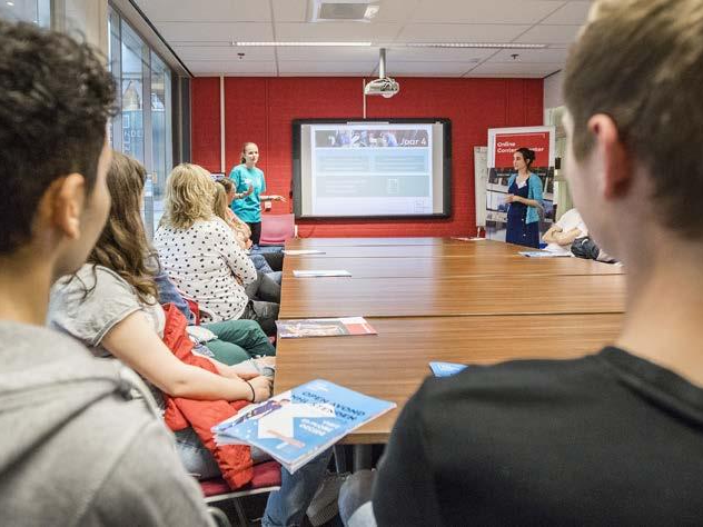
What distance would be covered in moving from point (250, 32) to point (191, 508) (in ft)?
19.2

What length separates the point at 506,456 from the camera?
48 centimetres

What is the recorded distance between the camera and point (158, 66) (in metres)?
6.88

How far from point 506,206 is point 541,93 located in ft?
6.20

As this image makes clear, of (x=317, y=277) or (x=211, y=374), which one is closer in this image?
(x=211, y=374)

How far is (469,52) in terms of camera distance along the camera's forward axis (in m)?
6.85

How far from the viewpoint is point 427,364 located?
1.52 meters

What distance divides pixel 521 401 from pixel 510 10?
5.40 metres

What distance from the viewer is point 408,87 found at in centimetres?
825

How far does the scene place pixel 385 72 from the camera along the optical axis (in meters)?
7.60

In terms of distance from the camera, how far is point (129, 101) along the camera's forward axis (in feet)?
18.6

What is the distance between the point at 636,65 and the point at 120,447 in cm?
51

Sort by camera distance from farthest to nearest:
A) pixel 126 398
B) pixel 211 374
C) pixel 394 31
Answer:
1. pixel 394 31
2. pixel 211 374
3. pixel 126 398

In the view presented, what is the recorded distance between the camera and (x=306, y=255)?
14.3ft

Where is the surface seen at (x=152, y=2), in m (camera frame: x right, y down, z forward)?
(-1.58, -2.08, 4.99)

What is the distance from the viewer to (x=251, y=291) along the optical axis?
370cm

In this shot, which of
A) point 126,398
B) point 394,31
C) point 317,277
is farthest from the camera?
point 394,31

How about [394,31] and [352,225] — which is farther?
[352,225]

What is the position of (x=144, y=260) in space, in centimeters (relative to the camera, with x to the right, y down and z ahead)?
(-54, -1, 162)

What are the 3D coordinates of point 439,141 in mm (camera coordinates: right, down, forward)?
(1175, -1620, 8404)

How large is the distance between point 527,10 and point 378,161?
11.2 ft

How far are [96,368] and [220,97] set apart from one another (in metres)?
7.96

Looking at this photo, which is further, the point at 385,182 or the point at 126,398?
the point at 385,182
